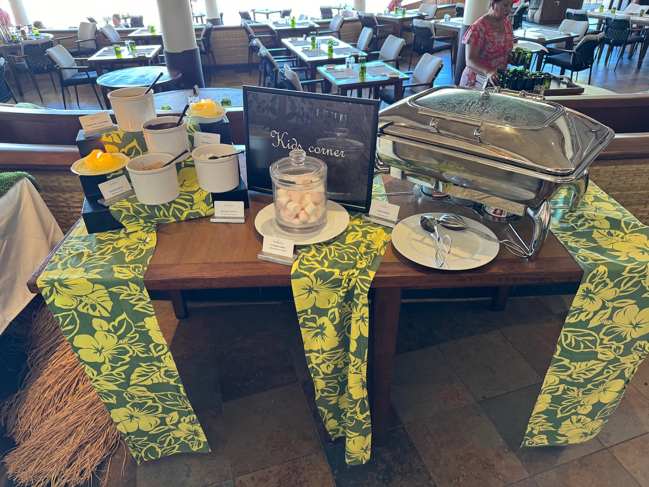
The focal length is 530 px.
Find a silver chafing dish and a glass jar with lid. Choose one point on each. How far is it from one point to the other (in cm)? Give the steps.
Silver chafing dish: at (491, 149), depth ≈ 127.5 cm
Glass jar with lid: at (299, 193), depth ≈ 138.1 cm
Difference in the image plane ≈ 48.1 cm
Depth difference = 138.1 − 127.5 = 10.6 cm
Total distance = √(difference in the image plane² + depth difference²) = √(48.1² + 10.6²) = 49.3 cm
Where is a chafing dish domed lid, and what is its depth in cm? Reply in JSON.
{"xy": [499, 127], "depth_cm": 130.4}
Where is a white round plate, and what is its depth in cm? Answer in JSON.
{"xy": [459, 248], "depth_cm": 140.0}
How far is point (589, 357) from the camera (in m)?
1.482
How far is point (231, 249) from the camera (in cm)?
142.3
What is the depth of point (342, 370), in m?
1.540
